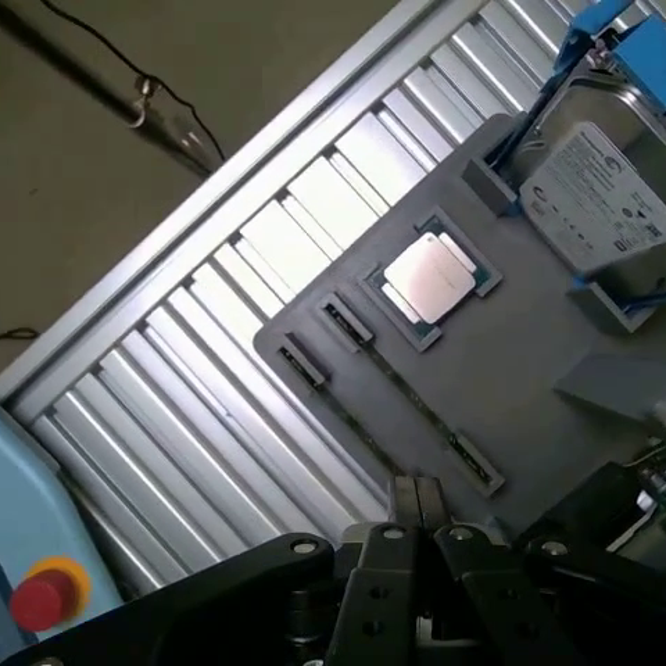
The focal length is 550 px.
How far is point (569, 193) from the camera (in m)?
0.254
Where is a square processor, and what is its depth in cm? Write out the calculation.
Position in the image: (430, 274)
Endpoints: (399, 306), (459, 250)
Apparent size = sqrt((459 - 399)^2 + (306 - 250)^2) = 82 px
Real size ≈ 4.7 cm
Distance = focal length * real size / apparent size = 550 * 4.7 / 82 = 31.5 cm
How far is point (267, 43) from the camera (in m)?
1.233
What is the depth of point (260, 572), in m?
0.094
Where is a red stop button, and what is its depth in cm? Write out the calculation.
Position in the image: (45, 597)
Endpoints: (31, 576), (55, 624)
Apparent size = sqrt((55 - 31)^2 + (624 - 576)^2) = 54 px
Real size ≈ 2.9 cm
Distance = focal length * real size / apparent size = 550 * 2.9 / 54 = 29.5 cm
